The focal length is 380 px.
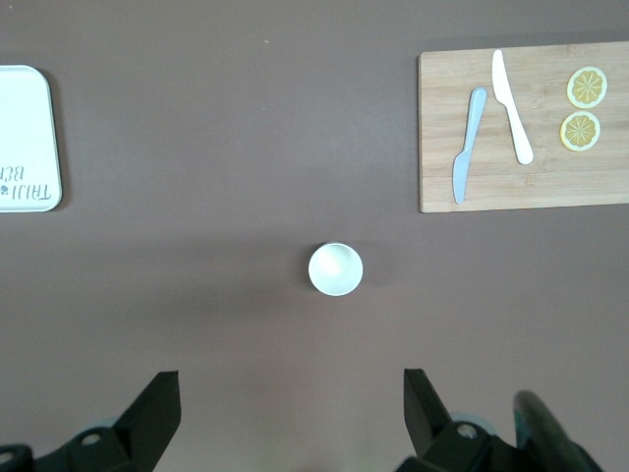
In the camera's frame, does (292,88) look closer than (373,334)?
Yes

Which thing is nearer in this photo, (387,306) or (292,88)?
(292,88)

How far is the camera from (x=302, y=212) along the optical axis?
610 millimetres

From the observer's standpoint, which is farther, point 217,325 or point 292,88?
point 217,325

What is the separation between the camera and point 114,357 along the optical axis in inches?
25.52

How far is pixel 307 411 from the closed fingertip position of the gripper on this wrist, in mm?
553

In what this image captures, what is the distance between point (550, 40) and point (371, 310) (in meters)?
0.50

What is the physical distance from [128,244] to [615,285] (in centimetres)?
80.5

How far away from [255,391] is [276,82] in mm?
512

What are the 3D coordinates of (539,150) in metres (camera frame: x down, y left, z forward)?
(-0.134, -0.343, 0.582)

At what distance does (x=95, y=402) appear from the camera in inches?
26.02

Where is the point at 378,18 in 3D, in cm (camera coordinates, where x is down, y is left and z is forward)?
(-32.8, -9.3, 56.4)

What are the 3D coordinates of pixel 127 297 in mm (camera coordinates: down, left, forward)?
(100, 317, 632)

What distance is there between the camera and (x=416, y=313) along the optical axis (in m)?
0.63

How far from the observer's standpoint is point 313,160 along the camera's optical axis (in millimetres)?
597

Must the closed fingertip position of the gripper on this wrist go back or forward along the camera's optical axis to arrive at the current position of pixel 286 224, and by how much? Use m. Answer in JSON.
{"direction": "forward", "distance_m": 0.449}

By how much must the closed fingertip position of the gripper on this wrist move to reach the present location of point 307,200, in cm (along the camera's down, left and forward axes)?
(-11.9, 0.5, 44.3)

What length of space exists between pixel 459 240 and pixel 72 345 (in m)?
0.68

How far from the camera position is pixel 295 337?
641 mm

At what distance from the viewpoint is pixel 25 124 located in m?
0.59

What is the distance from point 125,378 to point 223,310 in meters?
0.21

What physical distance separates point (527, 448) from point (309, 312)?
544 mm

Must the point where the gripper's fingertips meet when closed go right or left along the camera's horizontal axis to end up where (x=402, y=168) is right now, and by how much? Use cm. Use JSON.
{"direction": "right", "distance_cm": 14.5}

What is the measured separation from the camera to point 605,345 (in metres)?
0.64

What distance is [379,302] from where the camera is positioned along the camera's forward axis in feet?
2.07
